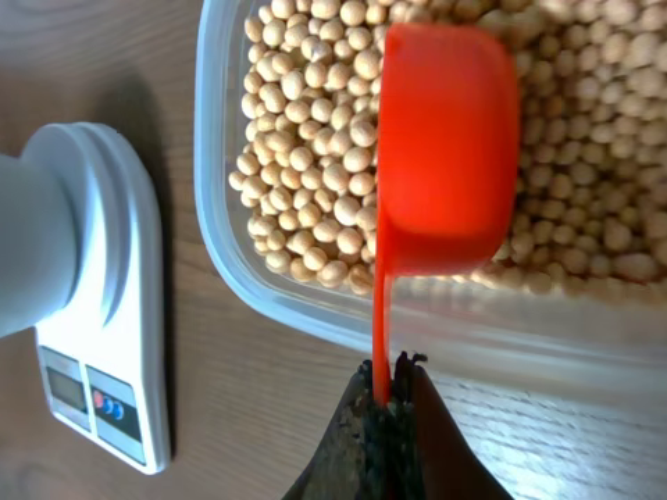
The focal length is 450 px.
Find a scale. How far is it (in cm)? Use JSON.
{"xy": [100, 335], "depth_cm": 28.6}
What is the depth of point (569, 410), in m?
0.150
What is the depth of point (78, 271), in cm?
26.6
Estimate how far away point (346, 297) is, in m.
0.122
